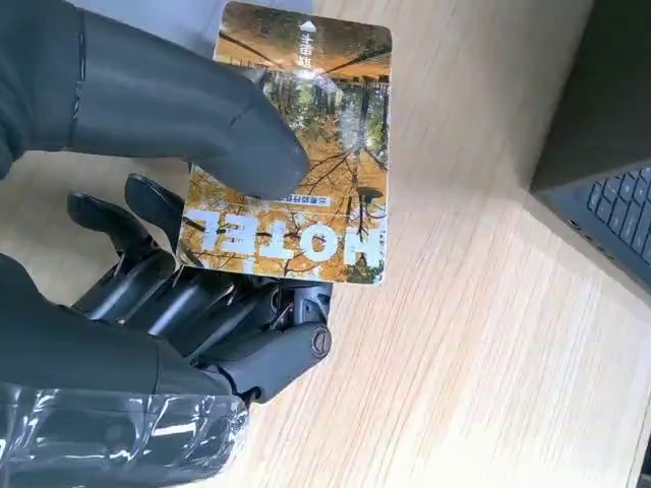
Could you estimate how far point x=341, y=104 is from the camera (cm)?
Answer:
12.9 cm.
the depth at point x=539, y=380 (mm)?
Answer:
316 mm.
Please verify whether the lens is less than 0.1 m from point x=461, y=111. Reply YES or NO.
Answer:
NO.
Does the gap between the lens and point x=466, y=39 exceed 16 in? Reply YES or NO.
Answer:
NO.
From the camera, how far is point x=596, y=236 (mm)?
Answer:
325 mm.
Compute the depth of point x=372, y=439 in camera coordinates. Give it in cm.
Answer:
22.7 cm.
